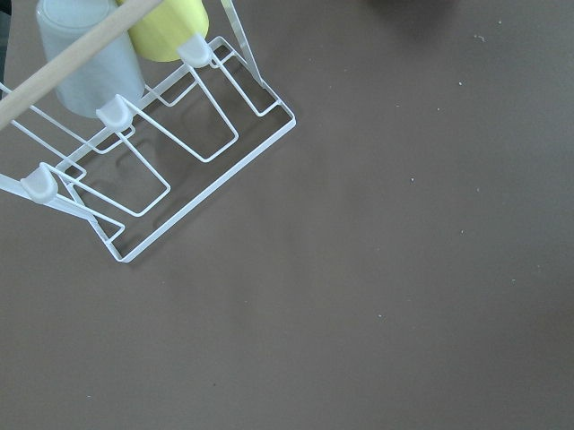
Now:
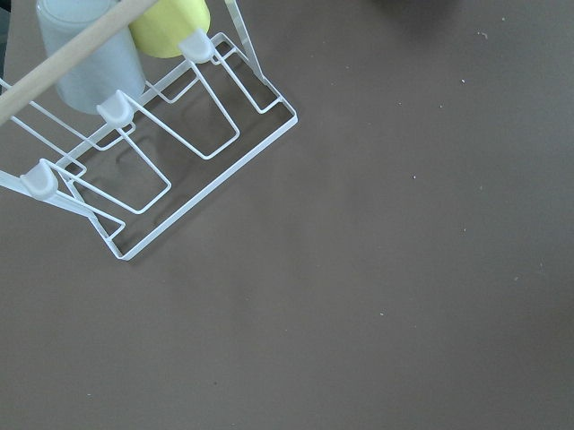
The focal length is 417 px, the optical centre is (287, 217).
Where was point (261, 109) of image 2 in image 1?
[260, 112]
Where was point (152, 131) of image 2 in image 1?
[151, 134]
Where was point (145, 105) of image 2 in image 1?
[144, 109]
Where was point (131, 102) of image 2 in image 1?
[130, 106]
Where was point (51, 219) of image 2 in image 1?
[51, 222]
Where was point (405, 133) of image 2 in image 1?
[403, 135]
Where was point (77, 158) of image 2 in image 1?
[77, 161]
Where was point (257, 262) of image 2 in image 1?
[256, 264]
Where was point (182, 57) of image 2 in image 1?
[181, 61]
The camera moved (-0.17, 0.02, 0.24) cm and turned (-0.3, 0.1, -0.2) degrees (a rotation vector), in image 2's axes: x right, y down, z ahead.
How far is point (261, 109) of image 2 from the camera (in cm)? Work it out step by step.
Same point in image 1: (260, 112)
Lens distortion: small
Without the rotation = (260, 112) rotated by (0.3, -0.1, 0.2) degrees = (260, 110)
Shift in x = 260 - 261 = -1 px, too small to triangulate
Depth ≈ 42.9 cm
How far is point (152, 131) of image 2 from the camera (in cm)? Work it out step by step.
Same point in image 1: (151, 134)
Lens distortion: small
Without the rotation = (151, 134) rotated by (0.3, -0.1, 0.2) degrees = (150, 131)
Shift in x = 150 - 152 = -2 px, too small to triangulate
Depth ≈ 44.3 cm
